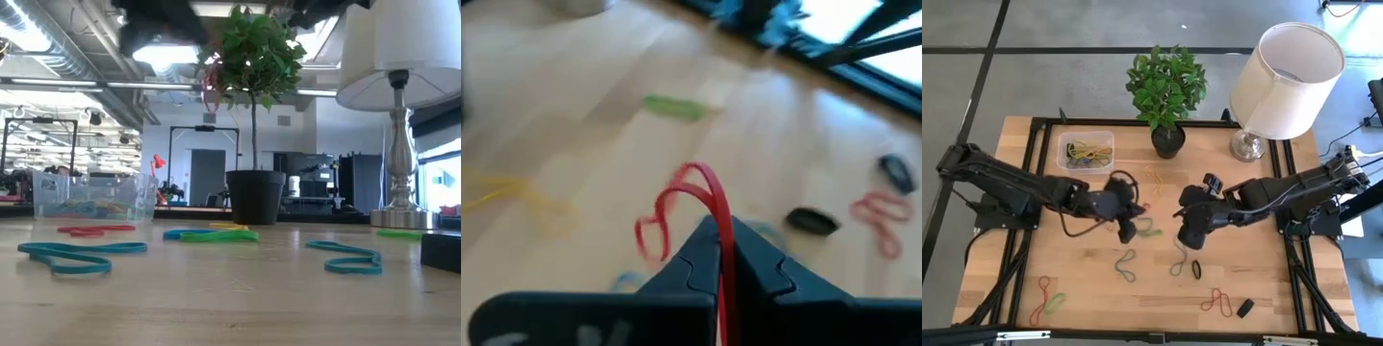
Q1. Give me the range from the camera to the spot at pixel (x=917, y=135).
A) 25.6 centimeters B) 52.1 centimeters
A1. B)

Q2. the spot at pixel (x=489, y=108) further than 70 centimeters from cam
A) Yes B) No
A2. B)

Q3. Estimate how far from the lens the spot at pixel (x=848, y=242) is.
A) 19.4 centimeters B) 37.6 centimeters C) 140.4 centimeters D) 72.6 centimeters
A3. B)

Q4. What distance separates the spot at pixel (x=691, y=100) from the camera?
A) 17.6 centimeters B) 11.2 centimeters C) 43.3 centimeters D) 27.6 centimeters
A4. C)

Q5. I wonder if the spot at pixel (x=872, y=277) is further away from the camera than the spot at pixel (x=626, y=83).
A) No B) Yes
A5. A)

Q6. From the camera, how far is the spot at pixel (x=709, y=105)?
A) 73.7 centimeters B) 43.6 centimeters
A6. B)

